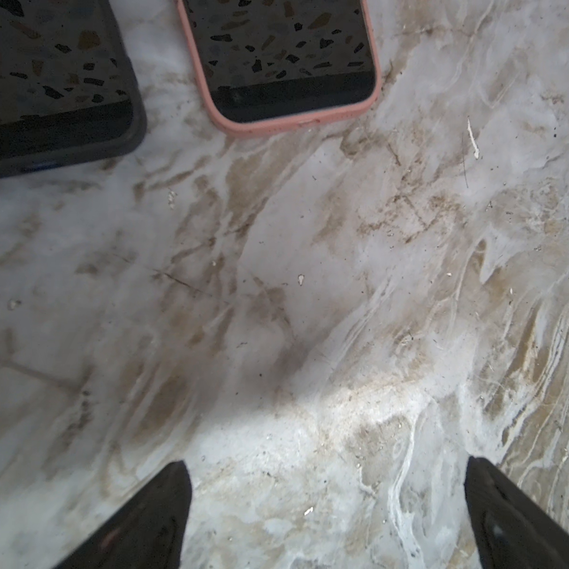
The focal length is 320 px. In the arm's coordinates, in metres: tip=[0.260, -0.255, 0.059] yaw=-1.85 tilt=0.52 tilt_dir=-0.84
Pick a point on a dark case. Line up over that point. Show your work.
Dark case: pixel (4, 88)
Spot straight below the gripper: (292, 417)
Offset right in the image: about -0.094 m
Offset up in the image: about 0.115 m
Image right, in the arm's axes = (cos(yaw), sin(yaw)) = (cos(-1.85), sin(-1.85)) = (-0.276, -0.961)
Image up, in the arm's axes = (-sin(yaw), cos(yaw)) = (0.961, -0.276)
Move = offset right * image right + offset up * image up = -0.094 * (-0.276, -0.961) + 0.115 * (0.961, -0.276) = (0.136, 0.059) m
New position = tip + move = (0.260, -0.255) + (0.136, 0.059) = (0.396, -0.196) m
Distance to move = sqrt(0.136^2 + 0.059^2) = 0.148 m
Lined up before the move (within 0.02 m)? 0.148 >= 0.02, so no
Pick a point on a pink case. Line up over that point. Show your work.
Pink case: pixel (284, 60)
Spot straight below the gripper: (292, 417)
Offset right in the image: about -0.005 m
Offset up in the image: about 0.138 m
Image right, in the arm's axes = (cos(yaw), sin(yaw)) = (cos(-1.85), sin(-1.85)) = (-0.276, -0.961)
Image up, in the arm's axes = (-sin(yaw), cos(yaw)) = (0.961, -0.276)
Move = offset right * image right + offset up * image up = -0.005 * (-0.276, -0.961) + 0.138 * (0.961, -0.276) = (0.134, -0.033) m
New position = tip + move = (0.260, -0.255) + (0.134, -0.033) = (0.394, -0.288) m
Distance to move = sqrt(0.134^2 + (-0.033)^2) = 0.138 m
Lined up before the move (within 0.02 m)? 0.138 >= 0.02, so no
